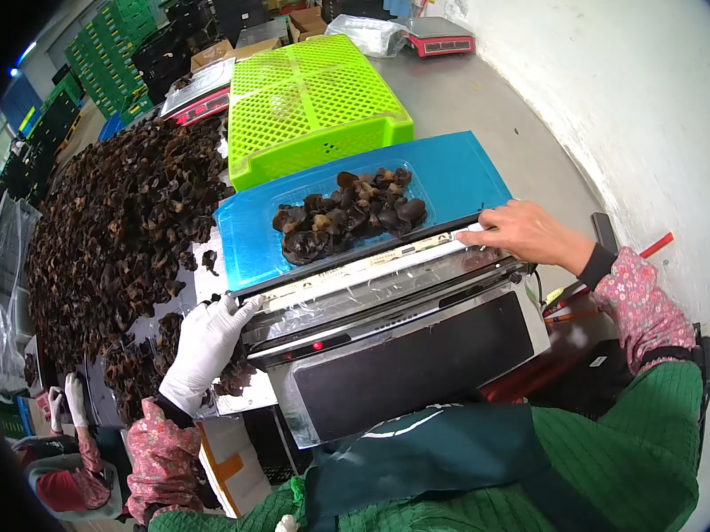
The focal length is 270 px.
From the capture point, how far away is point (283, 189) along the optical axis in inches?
16.85

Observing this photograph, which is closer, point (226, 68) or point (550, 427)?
point (550, 427)

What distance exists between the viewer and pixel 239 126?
0.501 meters

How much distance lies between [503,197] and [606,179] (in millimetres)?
530

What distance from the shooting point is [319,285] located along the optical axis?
1.253 ft

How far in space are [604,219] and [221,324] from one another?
0.965m

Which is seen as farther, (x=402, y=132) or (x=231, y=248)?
(x=402, y=132)

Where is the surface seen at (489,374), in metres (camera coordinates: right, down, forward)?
(0.224, 0.187, 0.398)

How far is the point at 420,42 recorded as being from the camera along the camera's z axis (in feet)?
2.451

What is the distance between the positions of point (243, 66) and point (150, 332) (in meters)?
0.768

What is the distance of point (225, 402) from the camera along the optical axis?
0.473 m

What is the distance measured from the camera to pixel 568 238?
0.271m

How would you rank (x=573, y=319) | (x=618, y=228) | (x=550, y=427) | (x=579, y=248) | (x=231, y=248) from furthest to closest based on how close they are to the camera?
(x=573, y=319), (x=618, y=228), (x=231, y=248), (x=579, y=248), (x=550, y=427)

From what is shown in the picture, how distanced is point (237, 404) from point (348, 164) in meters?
0.513

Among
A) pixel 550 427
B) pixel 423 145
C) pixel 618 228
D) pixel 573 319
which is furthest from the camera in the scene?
pixel 573 319

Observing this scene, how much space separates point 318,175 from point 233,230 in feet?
0.548

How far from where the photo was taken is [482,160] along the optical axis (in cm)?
43.2

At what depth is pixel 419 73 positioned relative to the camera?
794mm

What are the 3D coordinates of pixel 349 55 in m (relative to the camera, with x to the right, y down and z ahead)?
(-0.033, -0.562, 0.570)

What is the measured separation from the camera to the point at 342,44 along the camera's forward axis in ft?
1.969

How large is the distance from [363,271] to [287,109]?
0.397 meters

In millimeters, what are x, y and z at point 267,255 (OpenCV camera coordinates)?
(-132, -15, 394)

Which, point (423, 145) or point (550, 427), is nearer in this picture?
point (550, 427)
